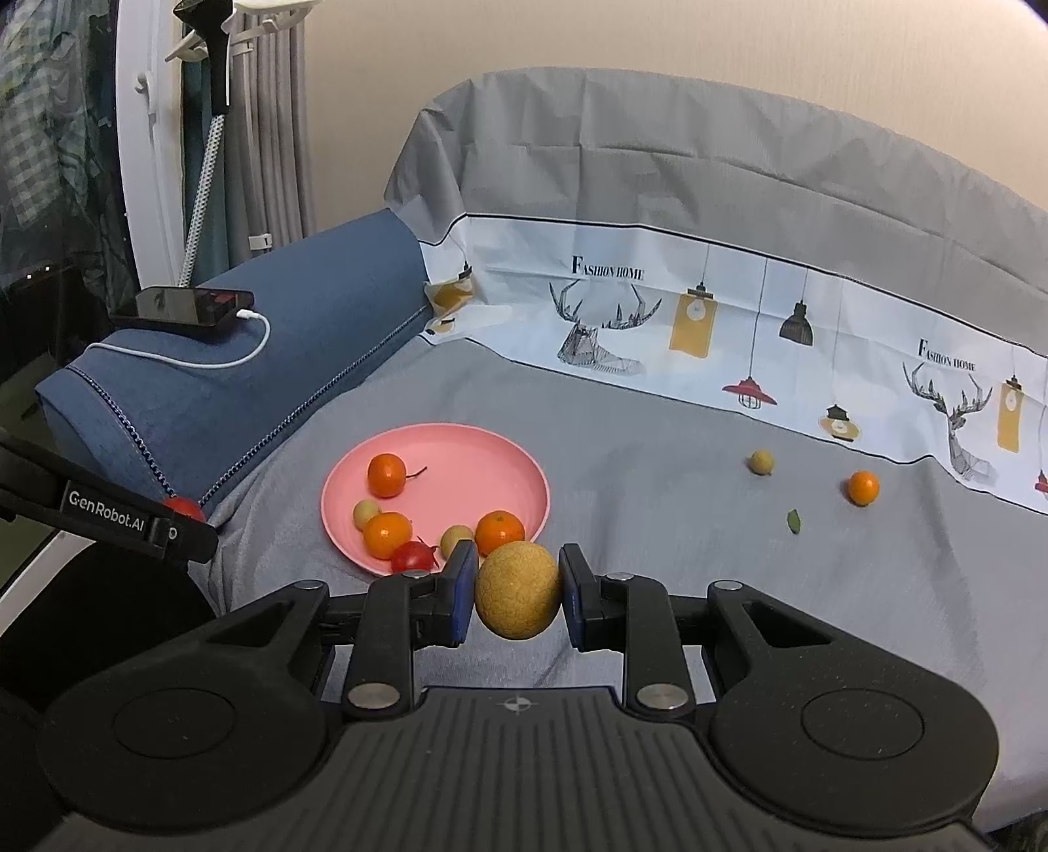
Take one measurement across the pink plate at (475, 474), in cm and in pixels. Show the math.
Real size ≈ 20.1 cm
Opposite edges: (322, 517), (539, 466)
Size in pixels = √((539 − 322)² + (517 − 466)²) = 223 px
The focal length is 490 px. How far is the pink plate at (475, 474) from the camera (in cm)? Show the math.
Depth = focal length × real size / size in pixels = 490 × 20.1 / 223 = 44.2 cm
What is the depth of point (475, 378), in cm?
62.2
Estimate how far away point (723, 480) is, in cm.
48.7
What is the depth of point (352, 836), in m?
0.033
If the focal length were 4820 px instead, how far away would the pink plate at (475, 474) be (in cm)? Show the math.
Depth = focal length × real size / size in pixels = 4820 × 20.1 / 223 = 434.4 cm
